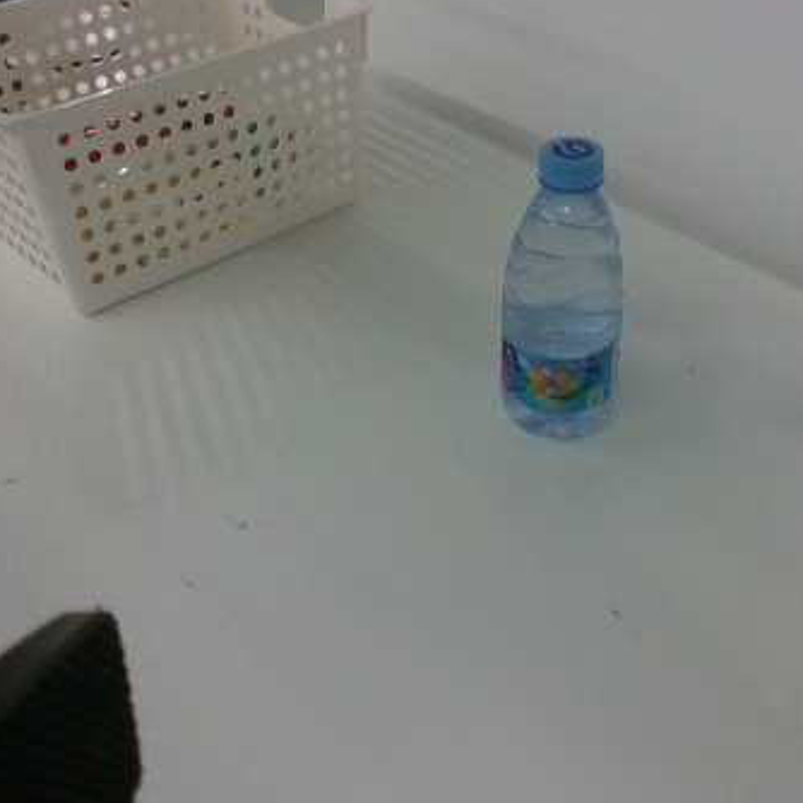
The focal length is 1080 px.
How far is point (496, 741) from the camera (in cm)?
46.0
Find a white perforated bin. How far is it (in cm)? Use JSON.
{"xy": [143, 109], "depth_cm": 64.8}
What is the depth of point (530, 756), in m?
0.46
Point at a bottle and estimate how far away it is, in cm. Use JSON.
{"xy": [566, 253], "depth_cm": 54.1}
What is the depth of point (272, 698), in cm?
47.9
